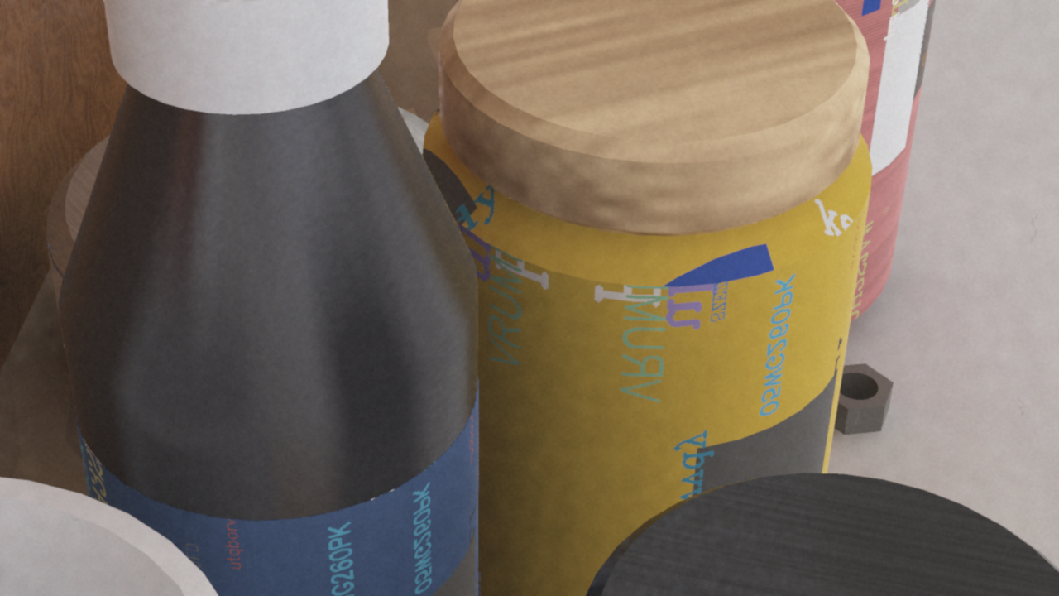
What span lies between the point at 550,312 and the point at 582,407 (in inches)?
0.64

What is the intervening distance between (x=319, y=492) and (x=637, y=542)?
0.038 m

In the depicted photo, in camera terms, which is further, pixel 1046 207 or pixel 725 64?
pixel 1046 207

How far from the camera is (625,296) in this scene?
0.842 ft

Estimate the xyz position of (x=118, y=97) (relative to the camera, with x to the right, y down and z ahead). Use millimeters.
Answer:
(-96, -47, 448)

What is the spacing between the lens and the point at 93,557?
211 millimetres

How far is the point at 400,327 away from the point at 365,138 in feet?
0.071

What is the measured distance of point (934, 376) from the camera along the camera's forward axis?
15.11 inches

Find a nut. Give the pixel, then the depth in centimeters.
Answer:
(865,402), 36.6 centimeters

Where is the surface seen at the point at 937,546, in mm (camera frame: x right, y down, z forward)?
(44, 27, 205)

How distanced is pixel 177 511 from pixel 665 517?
0.056 metres

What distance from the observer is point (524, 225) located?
260 mm

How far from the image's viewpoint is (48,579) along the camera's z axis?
217mm

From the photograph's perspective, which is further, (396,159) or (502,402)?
(502,402)

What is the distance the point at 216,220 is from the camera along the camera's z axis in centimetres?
20.2

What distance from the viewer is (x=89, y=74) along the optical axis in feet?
1.389

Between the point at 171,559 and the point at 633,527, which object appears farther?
the point at 633,527

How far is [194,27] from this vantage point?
0.190 meters
